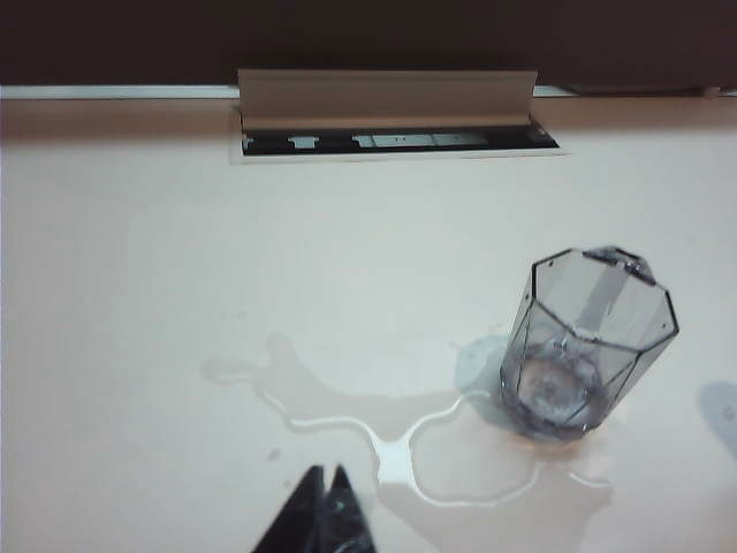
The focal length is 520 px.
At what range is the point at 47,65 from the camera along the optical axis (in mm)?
579

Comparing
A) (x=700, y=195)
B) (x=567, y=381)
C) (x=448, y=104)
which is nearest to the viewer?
(x=567, y=381)

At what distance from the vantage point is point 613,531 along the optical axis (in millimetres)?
297

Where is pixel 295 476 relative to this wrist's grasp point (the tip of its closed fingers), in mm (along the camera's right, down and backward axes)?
(-39, 77, -208)

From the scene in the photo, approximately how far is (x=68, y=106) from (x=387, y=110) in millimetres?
371

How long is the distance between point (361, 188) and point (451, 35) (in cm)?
25.1

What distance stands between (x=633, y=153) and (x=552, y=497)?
483 mm

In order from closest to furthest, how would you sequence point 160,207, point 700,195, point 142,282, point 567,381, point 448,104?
point 567,381
point 142,282
point 160,207
point 700,195
point 448,104

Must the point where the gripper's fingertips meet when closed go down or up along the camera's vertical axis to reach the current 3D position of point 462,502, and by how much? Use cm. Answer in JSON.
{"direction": "down", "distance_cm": 9.1}

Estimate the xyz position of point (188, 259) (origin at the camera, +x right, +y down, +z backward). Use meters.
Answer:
(-0.157, -0.015, -0.432)

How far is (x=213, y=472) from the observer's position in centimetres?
30.1

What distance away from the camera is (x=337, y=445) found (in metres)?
0.320

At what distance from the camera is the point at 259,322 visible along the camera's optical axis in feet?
1.277

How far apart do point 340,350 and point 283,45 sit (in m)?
0.406

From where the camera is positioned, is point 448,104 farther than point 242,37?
Yes

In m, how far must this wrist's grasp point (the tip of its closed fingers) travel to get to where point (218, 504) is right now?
0.225

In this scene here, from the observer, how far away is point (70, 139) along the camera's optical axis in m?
0.553

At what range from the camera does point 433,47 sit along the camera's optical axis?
25.32 inches

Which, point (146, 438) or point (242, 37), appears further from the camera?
point (242, 37)

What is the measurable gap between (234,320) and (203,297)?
0.035 metres

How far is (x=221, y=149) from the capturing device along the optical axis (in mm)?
566

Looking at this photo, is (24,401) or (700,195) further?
(700,195)

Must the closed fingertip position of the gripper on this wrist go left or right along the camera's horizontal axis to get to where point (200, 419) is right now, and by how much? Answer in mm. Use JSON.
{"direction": "left", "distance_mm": 101}

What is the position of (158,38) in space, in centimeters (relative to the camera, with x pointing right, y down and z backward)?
(-24.3, -26.4, -57.9)

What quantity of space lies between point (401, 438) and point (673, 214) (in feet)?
1.321

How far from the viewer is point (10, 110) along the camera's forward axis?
0.587 m

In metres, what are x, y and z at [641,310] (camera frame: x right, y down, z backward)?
(0.156, 0.019, -0.311)
